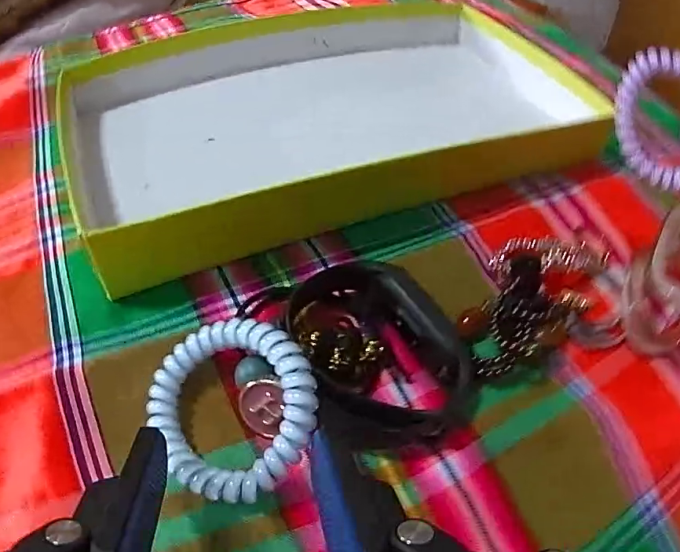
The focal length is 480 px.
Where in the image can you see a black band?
[409,310]

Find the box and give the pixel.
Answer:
(323, 204)

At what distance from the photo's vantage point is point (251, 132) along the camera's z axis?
0.231m

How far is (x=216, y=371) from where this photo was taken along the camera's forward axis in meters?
0.150

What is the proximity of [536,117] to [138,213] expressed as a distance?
0.787 feet

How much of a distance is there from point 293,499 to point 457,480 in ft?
0.166

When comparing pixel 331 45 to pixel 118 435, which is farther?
pixel 331 45

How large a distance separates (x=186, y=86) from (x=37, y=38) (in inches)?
12.26

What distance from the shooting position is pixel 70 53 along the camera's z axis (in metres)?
0.288

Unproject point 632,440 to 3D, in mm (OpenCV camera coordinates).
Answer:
(112, 56, 148)

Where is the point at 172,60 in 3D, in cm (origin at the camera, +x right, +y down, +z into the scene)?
(-9.1, -12.7, 24.7)

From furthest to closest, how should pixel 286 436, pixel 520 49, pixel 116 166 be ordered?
pixel 520 49
pixel 116 166
pixel 286 436

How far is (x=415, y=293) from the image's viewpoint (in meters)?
0.159

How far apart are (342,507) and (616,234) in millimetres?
205

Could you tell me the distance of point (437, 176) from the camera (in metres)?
0.195

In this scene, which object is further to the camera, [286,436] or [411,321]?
[411,321]

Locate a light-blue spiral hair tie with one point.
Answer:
(236,404)

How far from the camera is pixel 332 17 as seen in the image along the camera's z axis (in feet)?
0.918

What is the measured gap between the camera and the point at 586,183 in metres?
0.241

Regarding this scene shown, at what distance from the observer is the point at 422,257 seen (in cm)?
18.9
